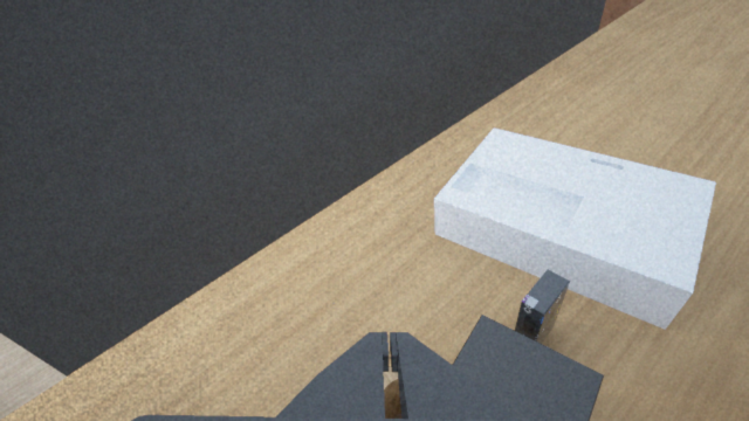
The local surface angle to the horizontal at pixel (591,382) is 0°.
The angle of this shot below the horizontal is 43°.
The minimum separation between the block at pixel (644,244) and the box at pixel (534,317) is 4.1 cm.
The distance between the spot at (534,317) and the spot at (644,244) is 11.7 cm.
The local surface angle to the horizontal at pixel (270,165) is 90°.
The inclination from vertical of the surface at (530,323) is 0°.
